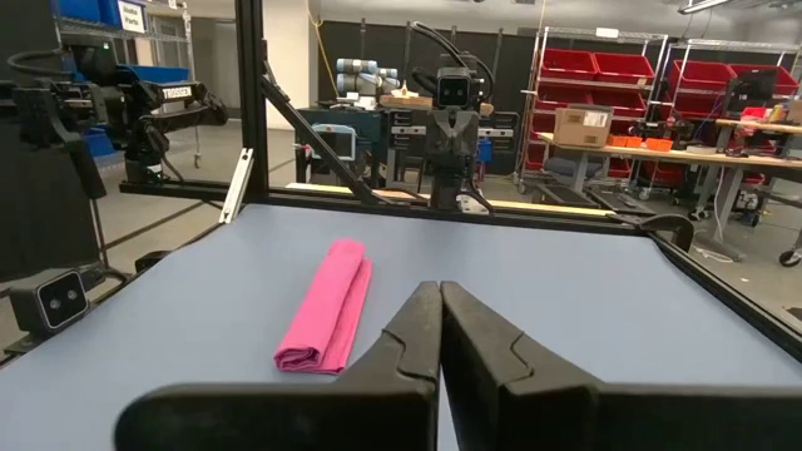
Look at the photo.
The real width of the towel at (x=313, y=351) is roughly 0.06m.
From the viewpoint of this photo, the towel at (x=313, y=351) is 0.35m away.
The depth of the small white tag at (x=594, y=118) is 2.34m.
